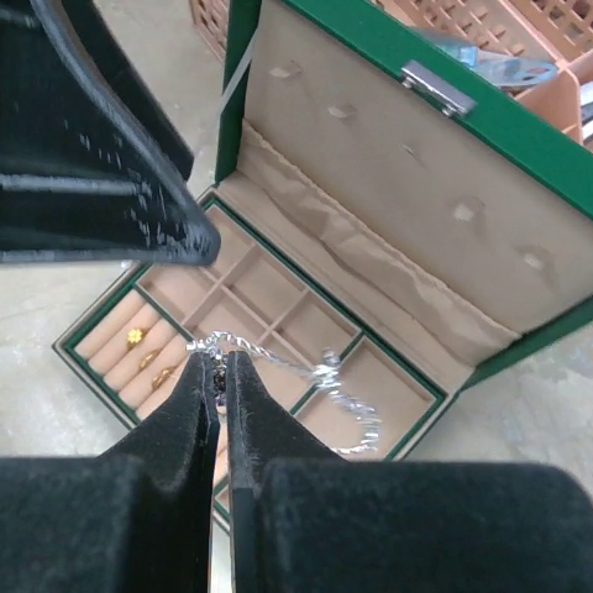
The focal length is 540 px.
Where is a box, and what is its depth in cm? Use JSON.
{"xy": [436, 235], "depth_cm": 29.7}
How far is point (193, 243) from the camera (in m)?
0.17
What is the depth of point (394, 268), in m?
0.33
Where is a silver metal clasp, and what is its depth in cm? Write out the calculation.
Pixel: (421, 80)
Edges: (403, 69), (467, 113)
Apparent size = √((467 − 403)² + (113 − 69)²) = 78 px
Actual size ≈ 3.2 cm
Distance from the camera = focal length × actual size ÷ apparent size = 540 × 3.2 ÷ 78 = 22.2 cm
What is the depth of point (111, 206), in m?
0.16
